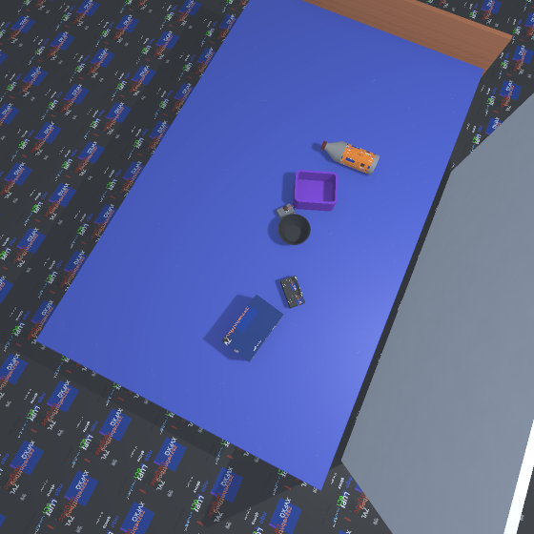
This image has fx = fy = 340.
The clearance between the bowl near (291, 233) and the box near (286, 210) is 0.6 inches.
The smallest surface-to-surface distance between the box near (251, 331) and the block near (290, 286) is 1.4 inches.
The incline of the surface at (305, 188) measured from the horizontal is 0°.
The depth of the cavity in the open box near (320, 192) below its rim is 2.0 inches.
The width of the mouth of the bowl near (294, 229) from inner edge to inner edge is 3.9 inches.
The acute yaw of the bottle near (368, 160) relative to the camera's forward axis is 69°.
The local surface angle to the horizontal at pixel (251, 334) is 0°.
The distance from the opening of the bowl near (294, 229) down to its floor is 1.5 inches.
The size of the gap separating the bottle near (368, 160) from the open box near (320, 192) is 2.4 inches.
